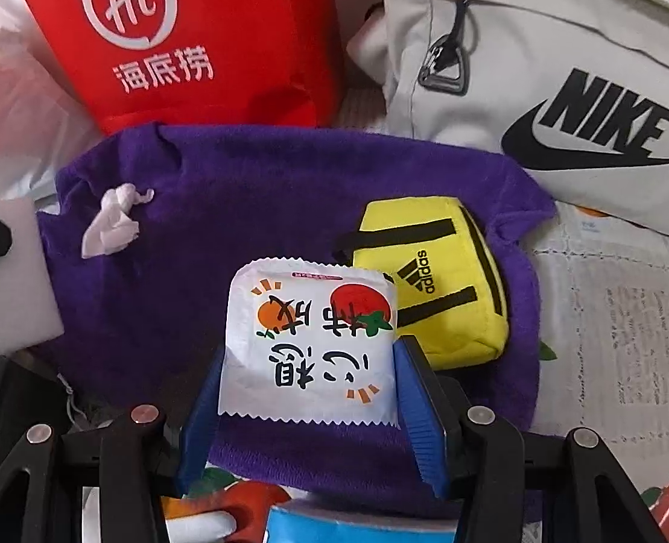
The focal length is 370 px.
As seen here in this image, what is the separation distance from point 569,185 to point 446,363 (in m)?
0.155

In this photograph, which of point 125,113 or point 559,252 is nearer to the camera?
point 559,252

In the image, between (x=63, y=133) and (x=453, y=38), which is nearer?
(x=453, y=38)

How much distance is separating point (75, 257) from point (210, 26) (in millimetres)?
198

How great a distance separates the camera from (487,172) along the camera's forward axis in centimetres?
21.2

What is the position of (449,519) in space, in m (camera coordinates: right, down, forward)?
(0.047, 0.099, 0.119)

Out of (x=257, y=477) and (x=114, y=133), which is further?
(x=114, y=133)

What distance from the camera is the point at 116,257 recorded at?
242 millimetres

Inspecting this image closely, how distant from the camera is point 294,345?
0.369ft

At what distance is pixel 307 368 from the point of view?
4.32 inches

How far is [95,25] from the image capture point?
188 mm

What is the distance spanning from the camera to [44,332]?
147 millimetres

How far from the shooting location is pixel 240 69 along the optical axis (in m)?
0.220

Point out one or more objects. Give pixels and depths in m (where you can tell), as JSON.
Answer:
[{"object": "table cover", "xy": [654, 349]}, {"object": "grey Nike bag", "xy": [577, 66], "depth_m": 0.157}, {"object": "white snack packet", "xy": [309, 340], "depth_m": 0.114}]

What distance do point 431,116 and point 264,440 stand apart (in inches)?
8.37

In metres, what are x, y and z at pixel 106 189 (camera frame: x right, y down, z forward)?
(-0.196, -0.068, 0.270)

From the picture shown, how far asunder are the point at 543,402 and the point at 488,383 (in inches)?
1.88

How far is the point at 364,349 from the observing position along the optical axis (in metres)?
0.116
